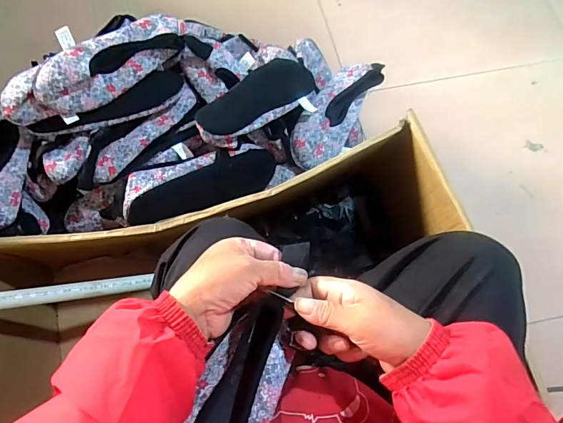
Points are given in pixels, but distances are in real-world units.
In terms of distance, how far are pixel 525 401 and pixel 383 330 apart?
113mm

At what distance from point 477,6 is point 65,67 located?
3.967 ft

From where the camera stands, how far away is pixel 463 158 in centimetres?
98.4

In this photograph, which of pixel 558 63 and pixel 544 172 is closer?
pixel 544 172

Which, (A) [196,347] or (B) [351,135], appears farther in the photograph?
(B) [351,135]

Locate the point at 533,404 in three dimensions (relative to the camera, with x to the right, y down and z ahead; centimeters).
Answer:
(18.9, 14.6, 32.0)

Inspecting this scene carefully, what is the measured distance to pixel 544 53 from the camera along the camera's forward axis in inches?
45.03

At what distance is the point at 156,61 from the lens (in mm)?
679

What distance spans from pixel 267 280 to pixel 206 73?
0.465m

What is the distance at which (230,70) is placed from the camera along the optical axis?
27.67 inches

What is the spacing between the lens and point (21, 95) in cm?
60.3

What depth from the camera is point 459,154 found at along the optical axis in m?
0.984

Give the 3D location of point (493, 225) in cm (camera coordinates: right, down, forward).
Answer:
(47.0, 3.2, 95.9)

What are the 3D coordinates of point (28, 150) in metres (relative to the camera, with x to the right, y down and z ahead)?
(-0.432, -0.105, 0.669)

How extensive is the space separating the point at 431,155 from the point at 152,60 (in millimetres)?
470

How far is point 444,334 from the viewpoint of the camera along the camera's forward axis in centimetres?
33.9

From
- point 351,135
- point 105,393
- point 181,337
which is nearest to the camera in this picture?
point 105,393

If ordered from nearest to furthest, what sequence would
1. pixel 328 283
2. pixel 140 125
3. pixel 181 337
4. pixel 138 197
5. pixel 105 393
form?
pixel 105 393 → pixel 181 337 → pixel 328 283 → pixel 138 197 → pixel 140 125

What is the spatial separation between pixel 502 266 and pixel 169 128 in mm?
523

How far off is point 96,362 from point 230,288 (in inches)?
4.67

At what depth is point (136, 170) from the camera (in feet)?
2.074

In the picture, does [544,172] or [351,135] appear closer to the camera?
[351,135]

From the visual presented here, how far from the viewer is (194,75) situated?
696mm
